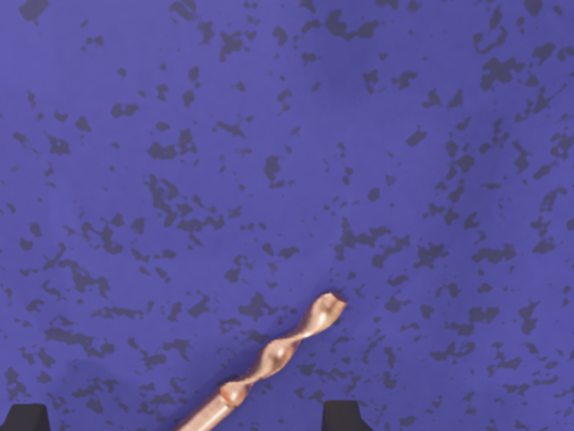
Tell me the distance from the viewpoint to pixel <294, 298>. Measure in cm. Leave out the unit.
14.5

Estimate the distance that separates pixel <59, 73> and pixel <177, 245>. Measure in cm. Leave out the unit.
4.5

Pick the nearer of pixel <59, 73> and pixel <548, 370>.
pixel <59, 73>

Measured from the camera, is pixel <140, 156> farther than pixel <340, 332>? Answer yes or no.
No.

